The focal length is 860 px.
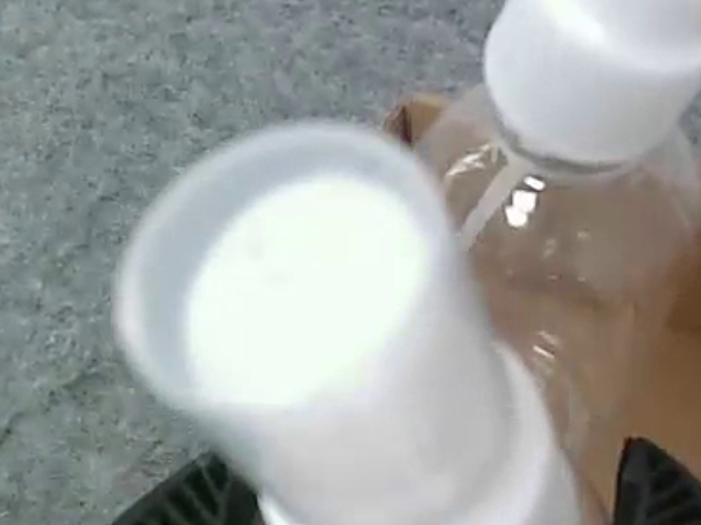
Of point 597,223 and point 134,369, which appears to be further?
point 134,369

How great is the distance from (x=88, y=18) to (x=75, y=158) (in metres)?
0.059

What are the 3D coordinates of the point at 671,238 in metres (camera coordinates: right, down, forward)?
(0.049, -0.004, 0.129)

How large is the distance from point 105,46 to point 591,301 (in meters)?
0.200

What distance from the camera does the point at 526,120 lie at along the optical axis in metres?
0.106

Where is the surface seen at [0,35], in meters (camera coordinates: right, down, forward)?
(-0.112, -0.073, 0.282)

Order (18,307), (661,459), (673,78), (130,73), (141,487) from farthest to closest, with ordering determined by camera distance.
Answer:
1. (130,73)
2. (18,307)
3. (141,487)
4. (661,459)
5. (673,78)

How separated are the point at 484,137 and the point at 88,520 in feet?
0.432

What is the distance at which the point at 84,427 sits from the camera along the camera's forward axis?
207 millimetres

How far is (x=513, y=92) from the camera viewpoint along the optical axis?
4.15 inches

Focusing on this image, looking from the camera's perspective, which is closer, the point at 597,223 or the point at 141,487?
the point at 597,223

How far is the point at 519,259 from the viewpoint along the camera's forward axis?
0.129 m

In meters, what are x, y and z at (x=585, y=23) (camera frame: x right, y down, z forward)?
(0.025, -0.026, 0.093)

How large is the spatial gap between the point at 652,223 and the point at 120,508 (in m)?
0.134

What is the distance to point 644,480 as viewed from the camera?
0.109m

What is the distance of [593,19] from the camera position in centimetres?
9.2

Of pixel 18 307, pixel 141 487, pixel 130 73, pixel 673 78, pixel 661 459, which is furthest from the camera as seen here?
pixel 130 73

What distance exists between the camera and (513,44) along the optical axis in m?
0.104

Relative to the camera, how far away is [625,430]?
0.199 m

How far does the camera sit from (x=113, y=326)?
0.727ft

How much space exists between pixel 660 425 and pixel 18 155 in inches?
7.52

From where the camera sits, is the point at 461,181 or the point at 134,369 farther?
the point at 134,369
